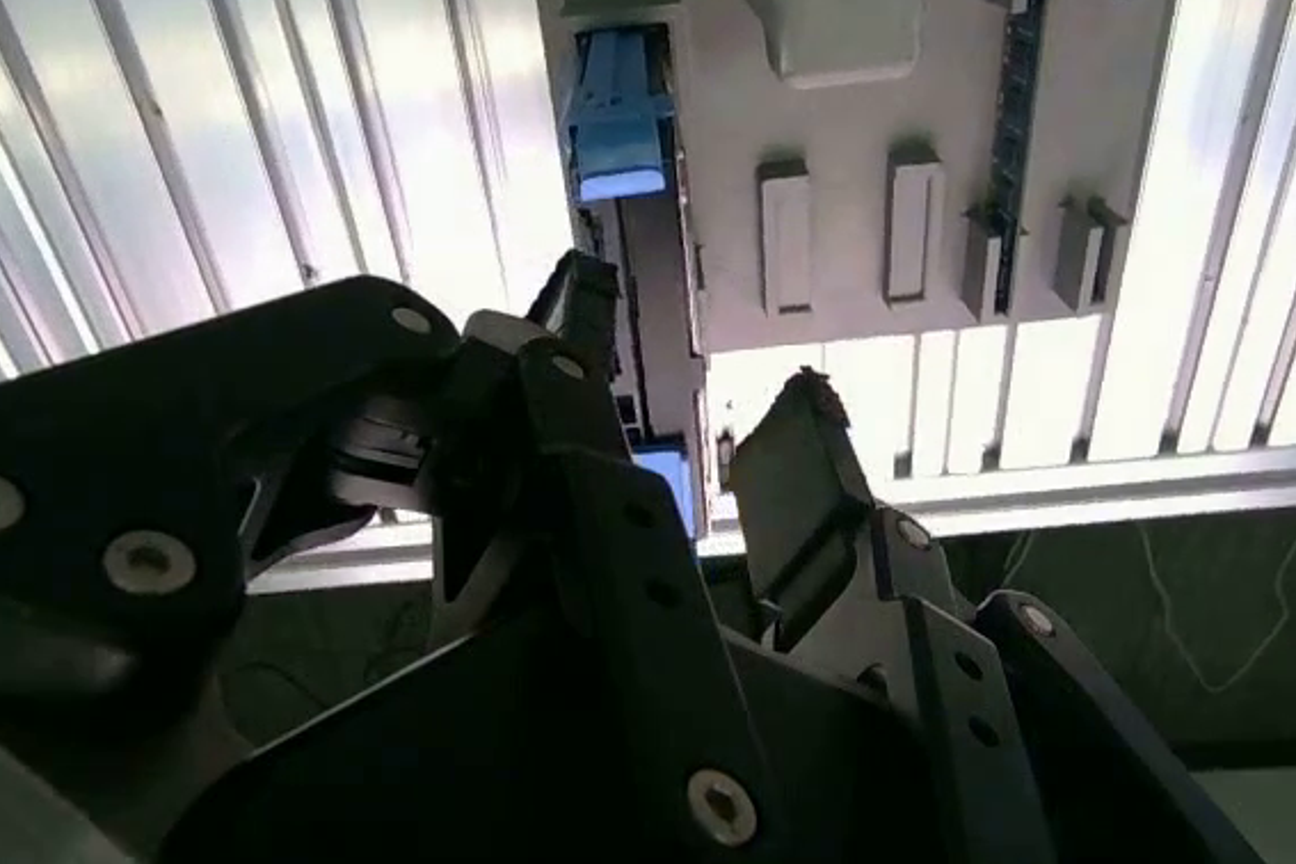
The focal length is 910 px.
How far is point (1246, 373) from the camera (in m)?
0.387
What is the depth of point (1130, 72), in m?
0.314
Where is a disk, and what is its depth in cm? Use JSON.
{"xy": [620, 133], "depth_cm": 17.8}
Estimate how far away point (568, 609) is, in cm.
8.3
